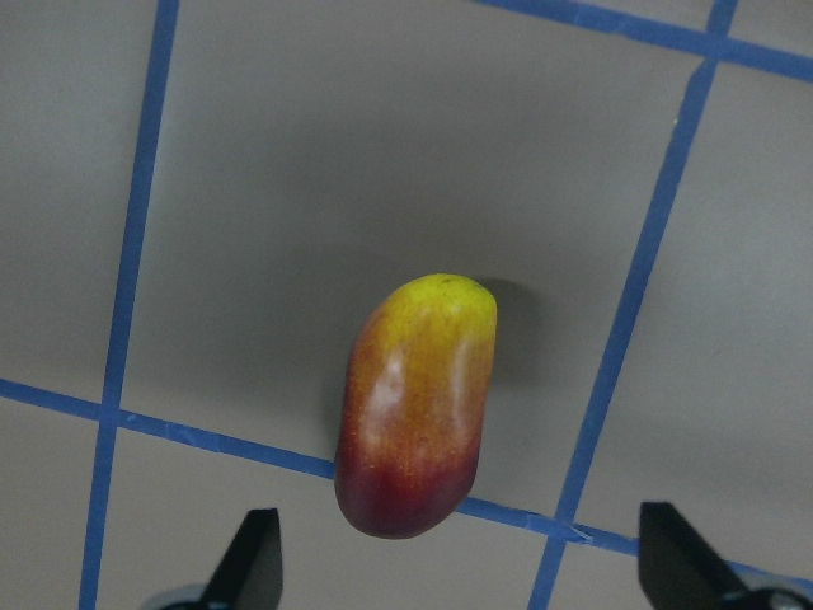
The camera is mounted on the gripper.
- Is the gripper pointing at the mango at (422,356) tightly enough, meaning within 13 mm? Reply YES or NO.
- NO
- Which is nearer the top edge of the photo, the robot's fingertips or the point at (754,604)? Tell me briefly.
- The robot's fingertips are closer to the top edge than the point at (754,604).
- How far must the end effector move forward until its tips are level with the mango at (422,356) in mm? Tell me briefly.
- Approx. 72 mm.
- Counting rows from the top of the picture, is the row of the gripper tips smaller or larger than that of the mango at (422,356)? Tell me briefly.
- The row number is larger for the gripper tips.
